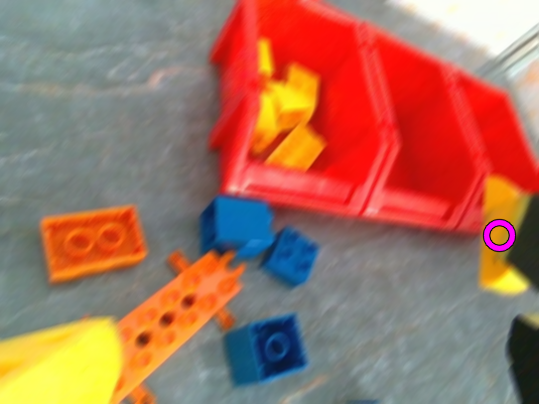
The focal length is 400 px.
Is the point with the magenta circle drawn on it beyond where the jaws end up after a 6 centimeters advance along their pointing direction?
yes
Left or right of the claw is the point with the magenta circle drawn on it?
right
